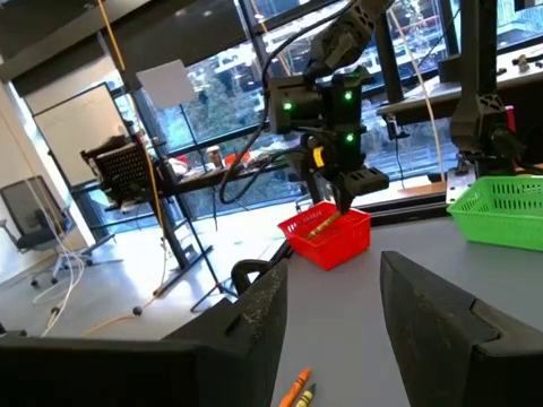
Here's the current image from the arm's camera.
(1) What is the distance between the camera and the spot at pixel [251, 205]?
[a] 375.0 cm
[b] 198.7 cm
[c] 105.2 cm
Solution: [a]
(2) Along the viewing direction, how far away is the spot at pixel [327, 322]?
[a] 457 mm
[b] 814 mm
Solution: [a]
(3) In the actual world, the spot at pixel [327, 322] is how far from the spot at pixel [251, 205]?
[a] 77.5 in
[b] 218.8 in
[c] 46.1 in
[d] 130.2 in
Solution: [d]
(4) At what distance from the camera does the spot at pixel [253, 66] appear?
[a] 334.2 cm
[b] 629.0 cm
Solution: [a]
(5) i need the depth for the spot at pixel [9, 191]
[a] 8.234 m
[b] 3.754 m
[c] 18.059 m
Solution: [b]
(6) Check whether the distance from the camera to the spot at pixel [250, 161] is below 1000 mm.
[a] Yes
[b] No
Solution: [b]
